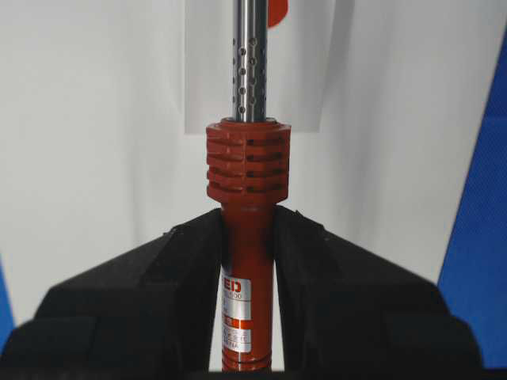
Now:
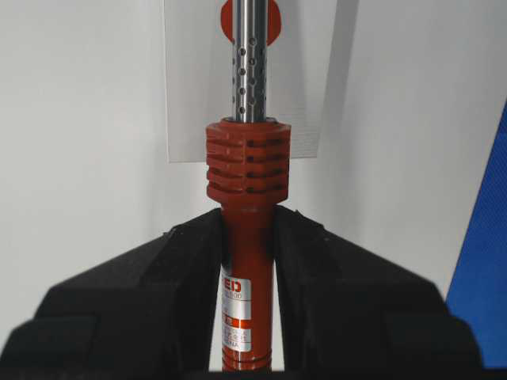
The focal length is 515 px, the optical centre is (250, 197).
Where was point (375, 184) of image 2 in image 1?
[368, 178]
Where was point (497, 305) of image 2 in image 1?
[484, 297]
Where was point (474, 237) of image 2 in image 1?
[460, 231]
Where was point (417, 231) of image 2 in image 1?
[407, 224]
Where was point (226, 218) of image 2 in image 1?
on the gripper
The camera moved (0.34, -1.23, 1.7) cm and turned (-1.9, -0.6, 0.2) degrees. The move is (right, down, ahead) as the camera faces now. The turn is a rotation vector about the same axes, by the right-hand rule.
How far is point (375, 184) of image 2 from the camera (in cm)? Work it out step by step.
Same point in image 1: (368, 178)
Lens distortion: small
Without the rotation = (368, 178) rotated by (1.9, 0.6, -0.2) degrees = (374, 160)
Shift in y = 160 - 184 = -24 px
Pixels from centre = 160 - 197 = -37 px
Depth = (focal length * move down - pixels from centre * move ahead) / shift = (515 * (-1.23) - (-37) * 1.7) / (-24) = (-633.45 - (-62.9)) / (-24) = -570.55 / (-24) = 23.8 cm
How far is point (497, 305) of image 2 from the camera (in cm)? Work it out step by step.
Same point in image 1: (484, 297)
Lens distortion: small
Without the rotation = (484, 297) rotated by (1.9, 0.6, -0.2) degrees = (489, 279)
Shift in y = 279 - 305 = -26 px
Pixels from centre = 279 - 197 = 82 px
Depth = (focal length * move down - pixels from centre * move ahead) / shift = (515 * (-1.23) - 82 * 1.7) / (-26) = (-633.45 - 139.4) / (-26) = -772.85 / (-26) = 29.7 cm
